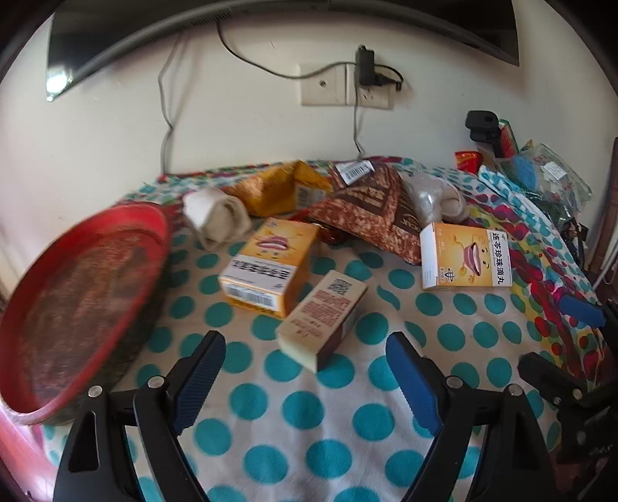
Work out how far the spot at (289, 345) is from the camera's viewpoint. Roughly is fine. Roughly 13 cm.
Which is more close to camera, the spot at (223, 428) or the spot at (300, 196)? The spot at (223, 428).
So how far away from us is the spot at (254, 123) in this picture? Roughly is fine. Roughly 38 cm.
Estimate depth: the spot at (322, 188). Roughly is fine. Roughly 26 cm.
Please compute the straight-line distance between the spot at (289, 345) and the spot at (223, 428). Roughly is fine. Roughly 7 cm.
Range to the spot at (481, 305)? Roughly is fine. Roughly 16 cm.
